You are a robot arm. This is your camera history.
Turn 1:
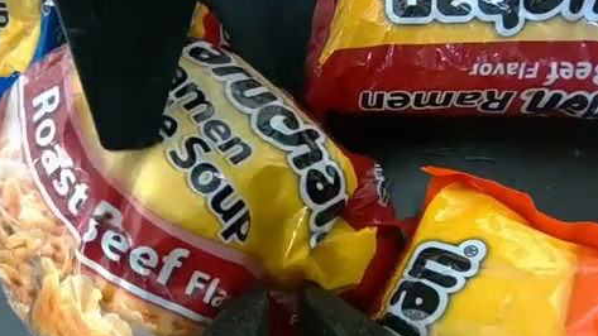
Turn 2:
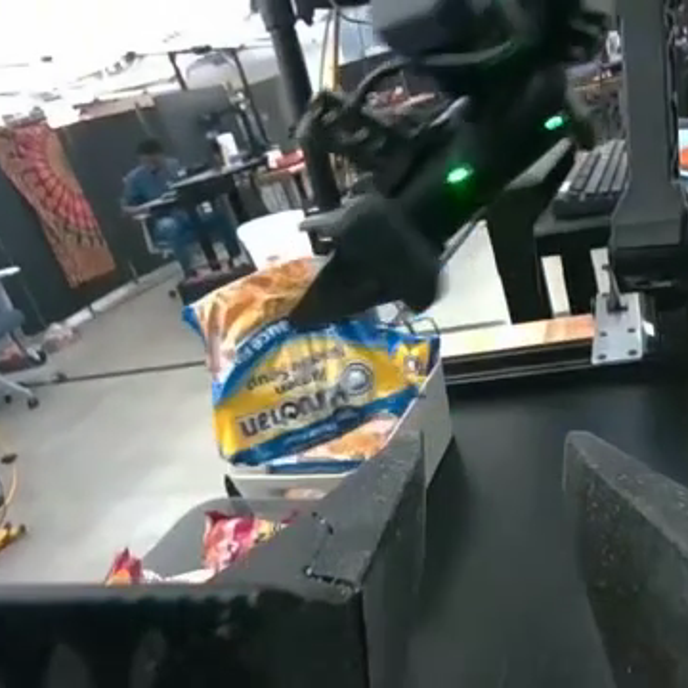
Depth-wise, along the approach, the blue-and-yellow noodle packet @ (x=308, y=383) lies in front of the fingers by 0.327 m.
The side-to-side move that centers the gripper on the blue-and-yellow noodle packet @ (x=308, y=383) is 0.108 m left.
